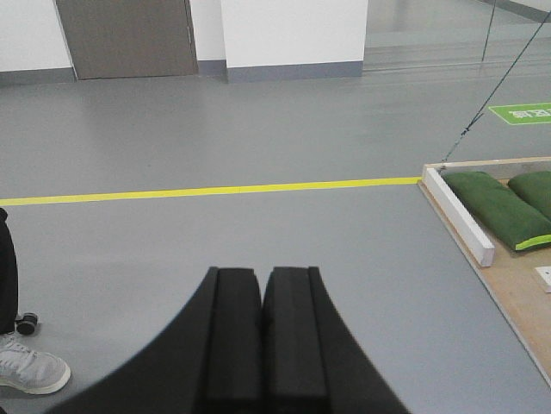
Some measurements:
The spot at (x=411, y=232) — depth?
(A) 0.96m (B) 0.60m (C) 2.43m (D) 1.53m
(D)
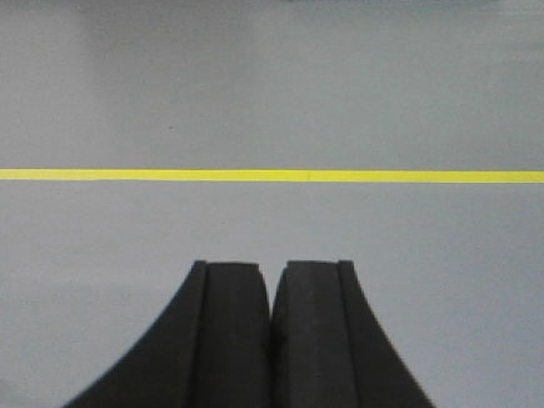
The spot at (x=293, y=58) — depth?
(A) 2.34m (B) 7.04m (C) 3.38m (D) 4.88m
(A)
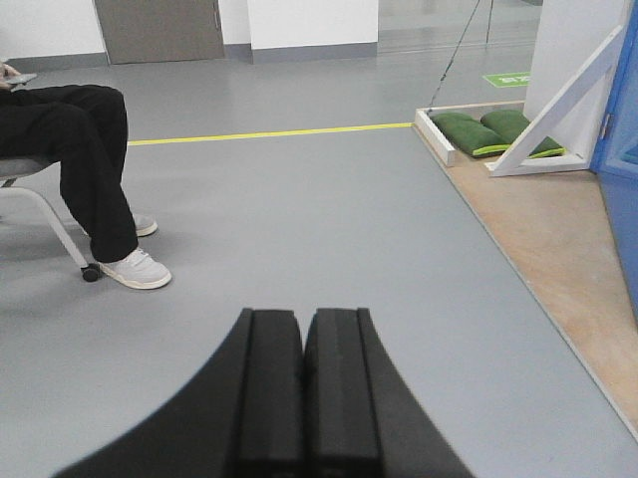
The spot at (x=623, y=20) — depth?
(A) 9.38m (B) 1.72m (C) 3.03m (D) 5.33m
(B)
